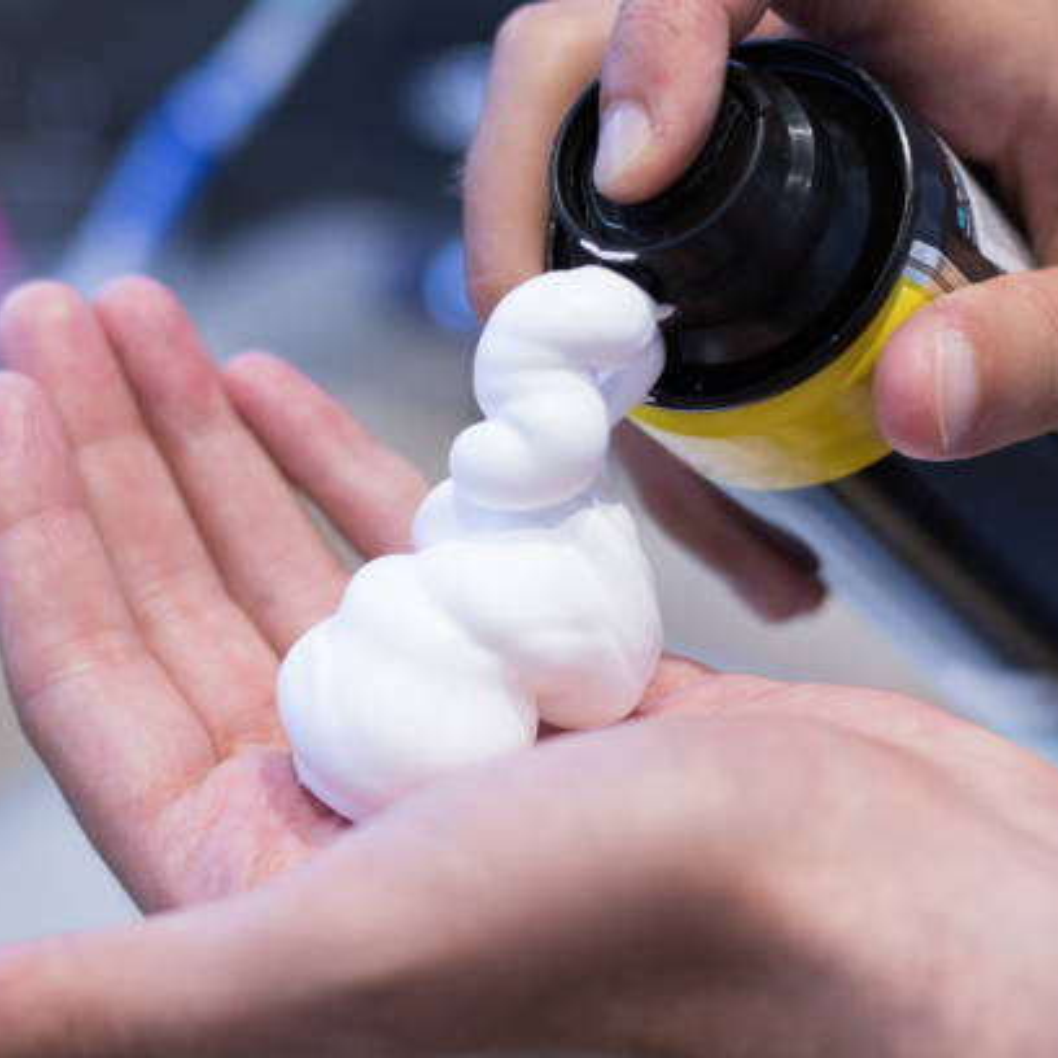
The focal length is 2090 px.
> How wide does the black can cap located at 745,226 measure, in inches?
about 2.0 inches
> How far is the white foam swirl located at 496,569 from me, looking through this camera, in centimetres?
about 30.1 centimetres
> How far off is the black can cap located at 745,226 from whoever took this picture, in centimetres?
about 28.1 centimetres
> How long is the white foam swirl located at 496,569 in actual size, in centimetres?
about 8.6 centimetres
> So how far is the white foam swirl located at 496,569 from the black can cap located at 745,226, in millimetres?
about 60 millimetres
